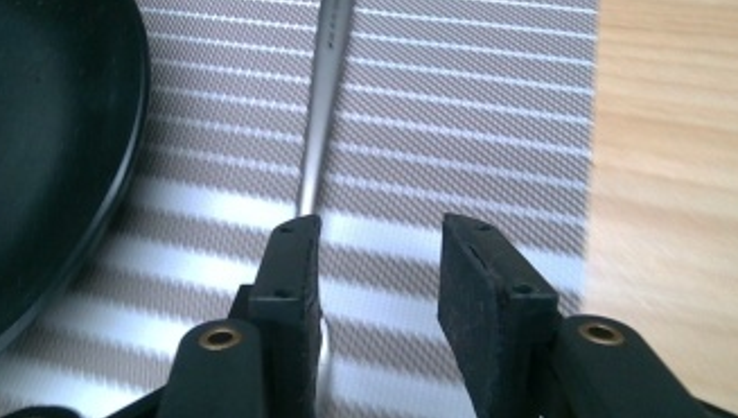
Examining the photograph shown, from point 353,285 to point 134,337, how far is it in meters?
0.07

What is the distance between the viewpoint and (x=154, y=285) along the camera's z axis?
152 mm

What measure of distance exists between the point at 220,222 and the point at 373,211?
51mm

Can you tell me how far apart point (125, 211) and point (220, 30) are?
0.273ft

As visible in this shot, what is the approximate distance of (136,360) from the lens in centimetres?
14.2

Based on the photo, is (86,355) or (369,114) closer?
(86,355)

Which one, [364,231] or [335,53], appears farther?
[335,53]

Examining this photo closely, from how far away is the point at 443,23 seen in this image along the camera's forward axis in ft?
0.63

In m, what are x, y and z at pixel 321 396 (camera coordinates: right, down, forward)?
(-0.014, 0.053, 0.137)

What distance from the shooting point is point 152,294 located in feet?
0.49

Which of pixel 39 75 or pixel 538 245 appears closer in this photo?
pixel 538 245

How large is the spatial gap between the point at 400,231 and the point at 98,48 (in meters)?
0.13

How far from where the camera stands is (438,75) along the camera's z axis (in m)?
0.18

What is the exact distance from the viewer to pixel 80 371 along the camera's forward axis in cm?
14.1

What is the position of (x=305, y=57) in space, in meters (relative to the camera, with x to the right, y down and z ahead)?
(-0.024, -0.058, 0.188)

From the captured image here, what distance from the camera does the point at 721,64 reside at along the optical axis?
181 mm

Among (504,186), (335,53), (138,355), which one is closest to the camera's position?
(138,355)

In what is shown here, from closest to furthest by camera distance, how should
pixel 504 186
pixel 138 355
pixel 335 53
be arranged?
1. pixel 138 355
2. pixel 504 186
3. pixel 335 53

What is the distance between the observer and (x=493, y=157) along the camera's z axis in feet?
0.55

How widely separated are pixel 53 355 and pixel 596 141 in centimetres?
18.8

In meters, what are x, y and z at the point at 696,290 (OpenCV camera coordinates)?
(0.095, 0.024, 0.148)

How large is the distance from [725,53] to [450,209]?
11.8 centimetres

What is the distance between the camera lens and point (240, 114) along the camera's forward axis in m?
0.18
